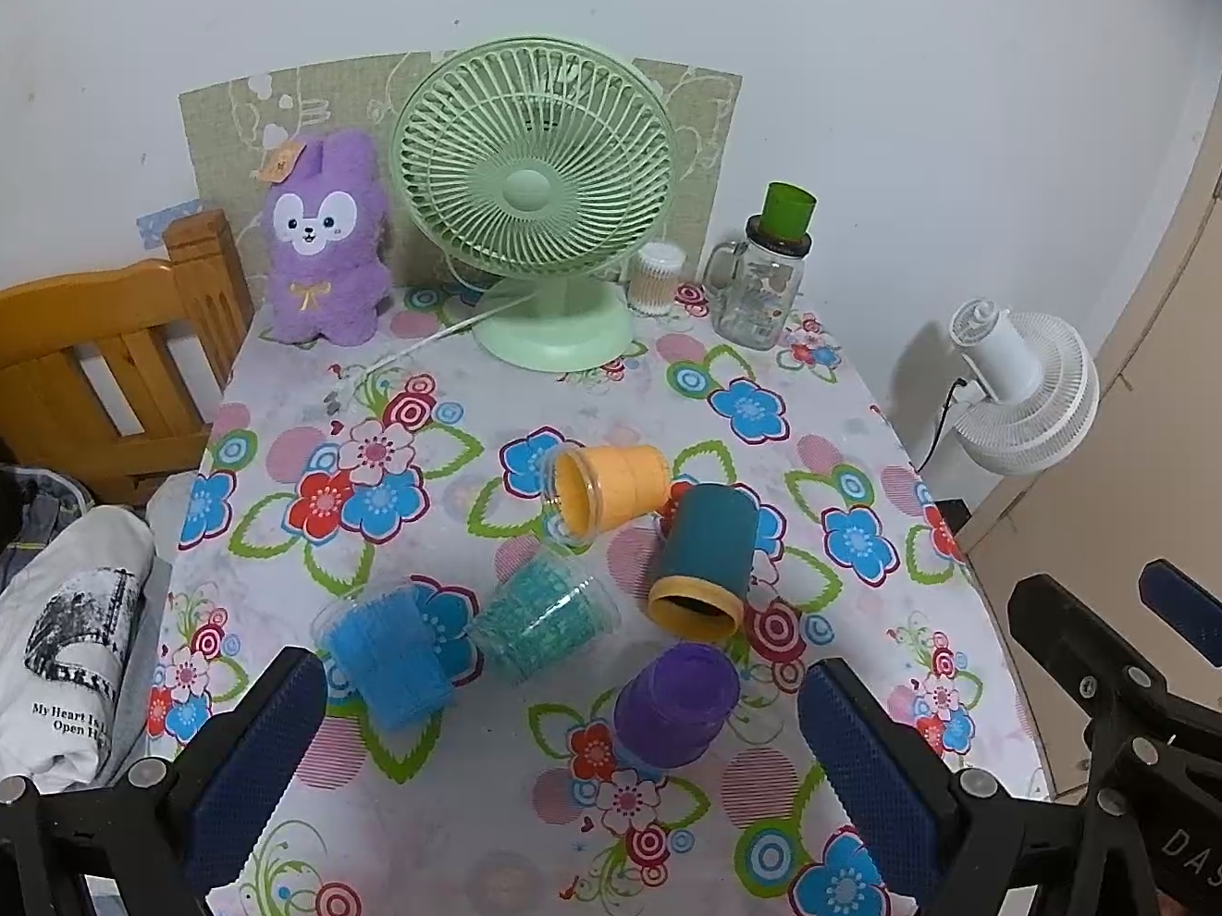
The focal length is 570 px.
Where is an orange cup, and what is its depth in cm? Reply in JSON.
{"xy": [611, 486], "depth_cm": 40.1}
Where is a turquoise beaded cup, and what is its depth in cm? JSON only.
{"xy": [549, 611], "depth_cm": 33.8}
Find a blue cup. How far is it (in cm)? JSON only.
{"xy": [392, 660], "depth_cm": 31.5}
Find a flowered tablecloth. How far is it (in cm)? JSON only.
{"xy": [462, 882], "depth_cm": 28.4}
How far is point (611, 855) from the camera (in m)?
0.301
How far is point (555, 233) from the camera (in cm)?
40.0
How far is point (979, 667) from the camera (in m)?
0.384
